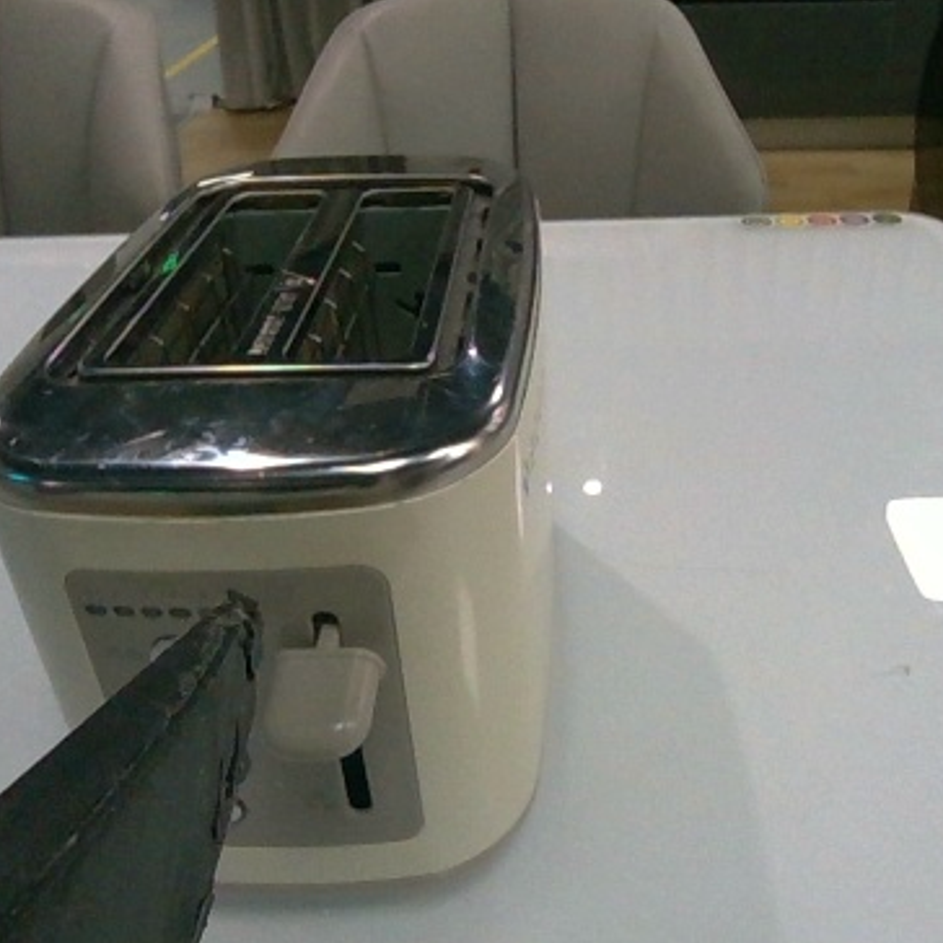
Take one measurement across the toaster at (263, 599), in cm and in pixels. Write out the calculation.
Real span ≈ 26.9 cm
Endpoints: (248, 170), (274, 882)
Apparent span = √((274 - 248)² + (882 - 170)²) = 712 px
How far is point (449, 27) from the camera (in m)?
1.022
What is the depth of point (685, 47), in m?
1.005
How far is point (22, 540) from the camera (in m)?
0.257
